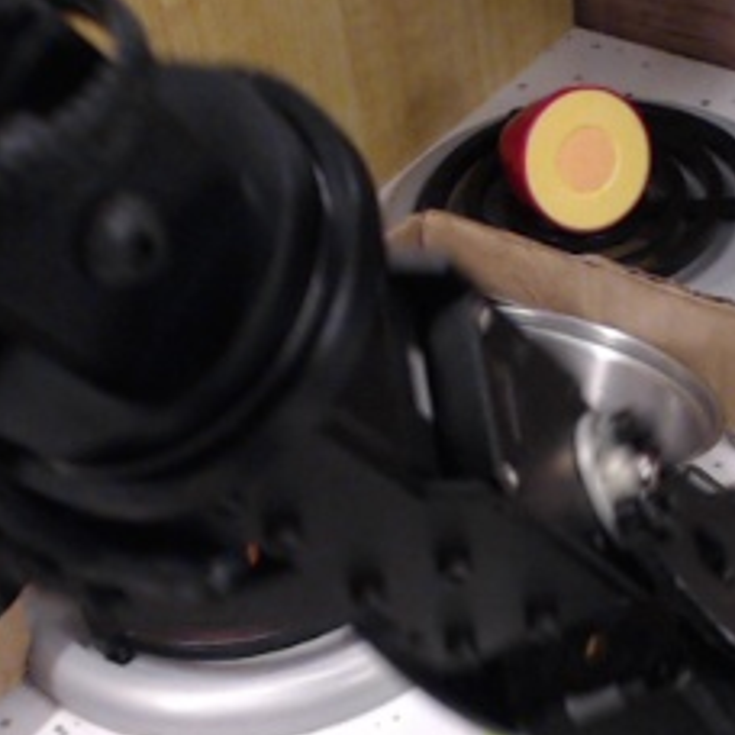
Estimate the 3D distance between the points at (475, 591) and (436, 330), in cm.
3.1
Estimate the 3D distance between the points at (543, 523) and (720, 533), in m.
0.067
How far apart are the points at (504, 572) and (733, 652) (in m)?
0.063
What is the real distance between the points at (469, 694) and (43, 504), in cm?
10.7
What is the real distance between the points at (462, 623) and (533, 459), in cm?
2.4
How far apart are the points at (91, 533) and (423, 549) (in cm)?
4.0
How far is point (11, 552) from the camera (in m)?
0.207
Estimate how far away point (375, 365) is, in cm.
21.2
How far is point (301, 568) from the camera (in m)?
0.219
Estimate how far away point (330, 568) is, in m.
0.220
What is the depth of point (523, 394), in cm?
23.3
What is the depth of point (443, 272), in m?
0.228
